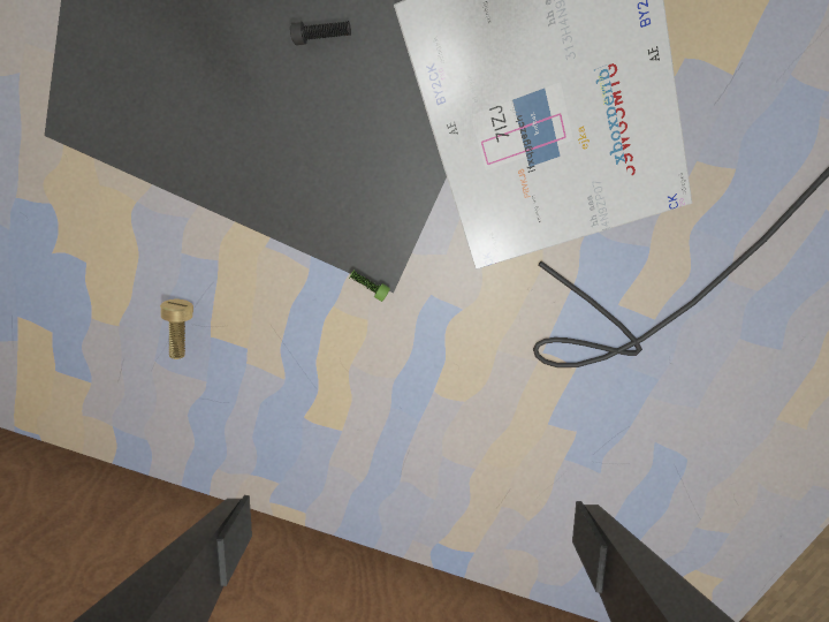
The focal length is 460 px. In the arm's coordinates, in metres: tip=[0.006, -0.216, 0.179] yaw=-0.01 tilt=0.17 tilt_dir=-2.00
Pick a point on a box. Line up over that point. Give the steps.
Box: at (548, 115)
Going straight down, the gripper lands at: (441, 249)
Offset right in the picture ≈ 0.059 m
Offset up in the picture ≈ 0.090 m
Picture right, in the arm's axes = (cos(yaw), sin(yaw)) = (cos(-0.01), sin(-0.01)) = (1.000, -0.010)
Picture up, in the arm's axes = (-sin(yaw), cos(yaw)) = (0.010, 1.000)
Move = offset right × picture right + offset up × picture up = 0.059 × (1.000, -0.010) + 0.090 × (0.010, 1.000) = (0.060, 0.089) m
Goal = tip + move = (0.006, -0.216) + (0.060, 0.089) = (0.066, -0.127) m
Distance to move = √(0.060² + 0.089²) = 0.107 m
Lined up to begin with (within 0.02 m)? 0.107 ≥ 0.02, so no
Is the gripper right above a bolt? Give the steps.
Bolt: at (371, 286)
Going straight down, the gripper lands at: (441, 249)
Offset right in the picture ≈ -0.051 m
Offset up in the picture ≈ -0.028 m
Picture right, in the arm's axes = (cos(yaw), sin(yaw)) = (cos(-0.01), sin(-0.01)) = (1.000, -0.010)
Picture up, in the arm's axes = (-sin(yaw), cos(yaw)) = (0.010, 1.000)
Move = offset right × picture right + offset up × picture up = -0.051 × (1.000, -0.010) + (-0.028) × (0.010, 1.000) = (-0.051, -0.027) m
Goal = tip + move = (0.006, -0.216) + (-0.051, -0.027) = (-0.045, -0.243) m
Distance to move = √((-0.051)² + (-0.027)²) = 0.058 m
Lined up (within 0.02 m)? 0.058 ≥ 0.02, so no
